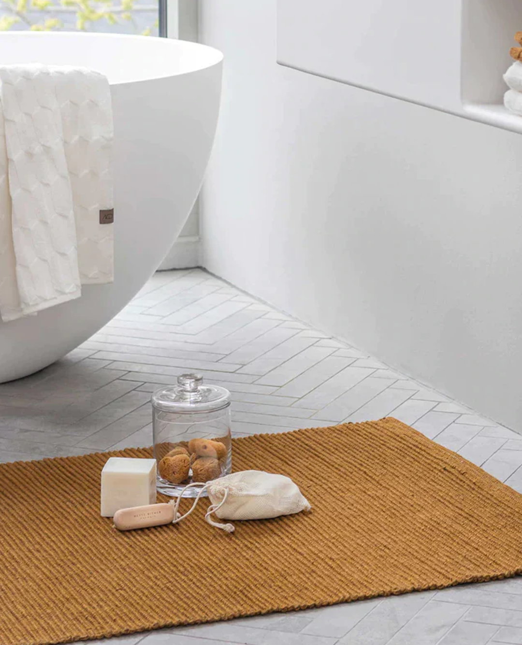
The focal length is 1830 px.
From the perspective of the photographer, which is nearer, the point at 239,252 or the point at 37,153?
the point at 37,153

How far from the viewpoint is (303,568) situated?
337 cm

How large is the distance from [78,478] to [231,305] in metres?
2.19

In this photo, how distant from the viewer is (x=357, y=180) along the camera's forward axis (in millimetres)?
5276

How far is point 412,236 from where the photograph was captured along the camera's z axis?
494 cm

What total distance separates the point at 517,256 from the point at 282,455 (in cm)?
74

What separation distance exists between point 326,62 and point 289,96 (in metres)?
2.42

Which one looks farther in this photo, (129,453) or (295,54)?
(129,453)

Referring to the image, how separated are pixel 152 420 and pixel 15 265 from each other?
0.54 m

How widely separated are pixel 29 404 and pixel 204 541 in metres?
1.30

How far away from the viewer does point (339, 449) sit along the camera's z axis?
4.23 m

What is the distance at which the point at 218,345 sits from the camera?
547 cm

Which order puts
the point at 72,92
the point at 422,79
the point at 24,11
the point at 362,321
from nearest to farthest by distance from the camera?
the point at 422,79
the point at 72,92
the point at 362,321
the point at 24,11

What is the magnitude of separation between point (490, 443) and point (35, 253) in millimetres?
1174

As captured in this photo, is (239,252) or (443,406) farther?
(239,252)

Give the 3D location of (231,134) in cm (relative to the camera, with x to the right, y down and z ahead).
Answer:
(-10, -66, 637)

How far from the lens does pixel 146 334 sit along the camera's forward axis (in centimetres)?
562

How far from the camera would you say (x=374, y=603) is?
10.5ft

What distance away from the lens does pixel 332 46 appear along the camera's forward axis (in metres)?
3.27

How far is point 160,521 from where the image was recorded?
364cm

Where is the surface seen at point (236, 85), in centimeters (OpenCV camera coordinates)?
(-9, -81, 627)

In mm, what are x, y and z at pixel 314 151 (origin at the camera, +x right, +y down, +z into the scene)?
(163, -522, 5578)

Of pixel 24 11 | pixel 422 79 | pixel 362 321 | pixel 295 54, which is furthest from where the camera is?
pixel 24 11
